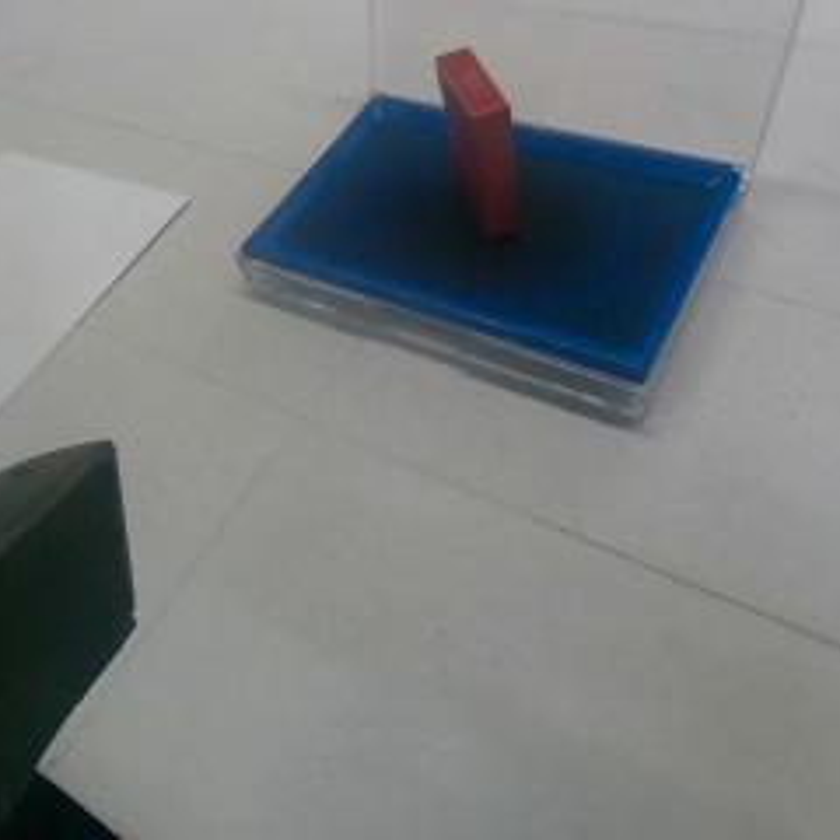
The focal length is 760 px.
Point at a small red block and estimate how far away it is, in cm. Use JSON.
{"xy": [477, 110], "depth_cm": 19.1}
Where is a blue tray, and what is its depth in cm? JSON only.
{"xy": [575, 288], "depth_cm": 21.1}
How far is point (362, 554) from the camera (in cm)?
19.4
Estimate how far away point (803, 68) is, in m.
0.271
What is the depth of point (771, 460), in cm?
19.0
